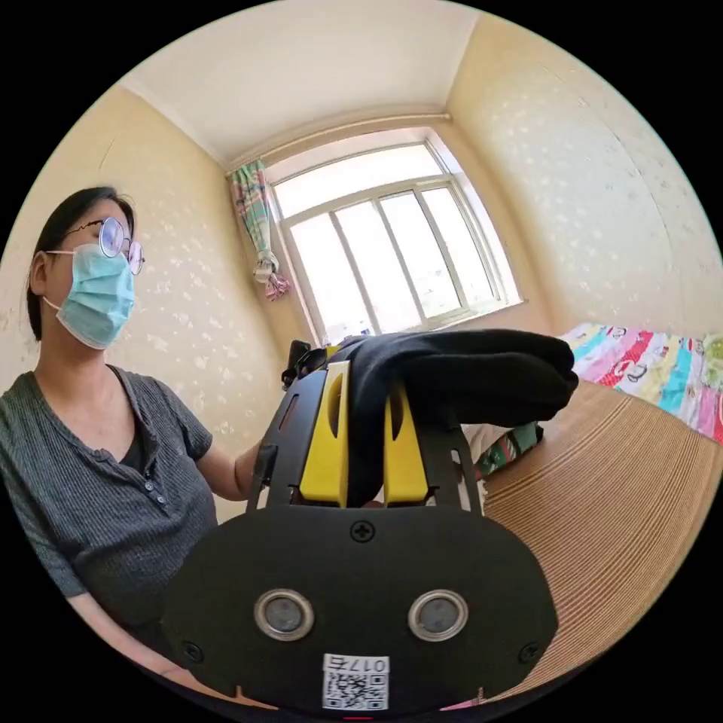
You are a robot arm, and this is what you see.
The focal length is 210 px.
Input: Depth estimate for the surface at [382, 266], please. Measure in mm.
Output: 1629
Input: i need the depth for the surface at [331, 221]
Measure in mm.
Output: 1595
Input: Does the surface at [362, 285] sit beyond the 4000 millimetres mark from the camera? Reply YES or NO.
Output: NO
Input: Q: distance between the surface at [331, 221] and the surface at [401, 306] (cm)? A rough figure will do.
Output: 100
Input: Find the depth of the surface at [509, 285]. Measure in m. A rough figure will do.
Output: 1.48
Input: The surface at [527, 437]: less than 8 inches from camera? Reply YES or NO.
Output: NO
